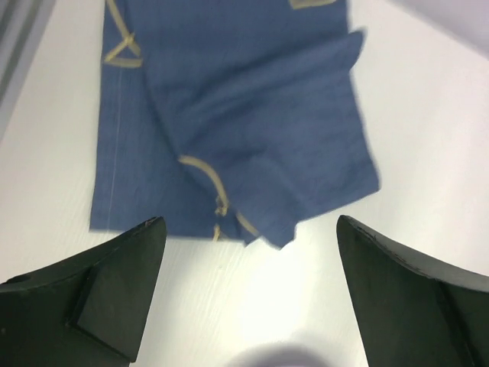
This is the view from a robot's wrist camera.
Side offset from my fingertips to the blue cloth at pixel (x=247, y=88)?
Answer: Left 0.5 centimetres.
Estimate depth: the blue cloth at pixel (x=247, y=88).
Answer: Approx. 34.1 centimetres.
